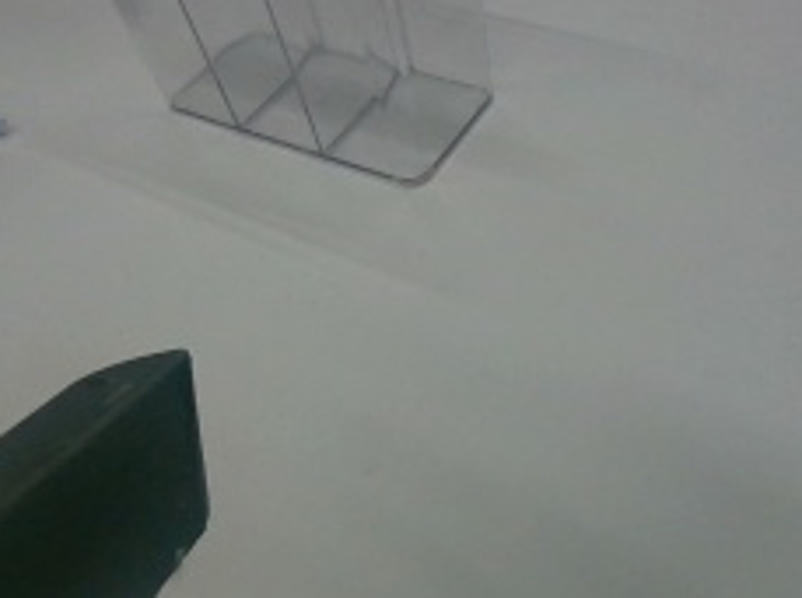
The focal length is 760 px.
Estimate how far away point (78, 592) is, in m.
0.066
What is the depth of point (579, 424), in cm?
21.0
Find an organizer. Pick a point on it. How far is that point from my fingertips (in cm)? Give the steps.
Where the fingertips would meet: pixel (556, 372), depth ≈ 11.2 cm
Organizer: pixel (302, 12), depth ≈ 22.9 cm
Ahead = object depth − fingertip depth = 22.9 − 11.2 = 11.7 cm
Right of the fingertips ≈ -6.7 cm
Down from the fingertips ≈ -10.2 cm
Distance = √(ahead² + right² + down²) = √(11.7² + (-6.7)² + (-10.2)²) = 16.9 cm
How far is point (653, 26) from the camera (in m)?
0.318
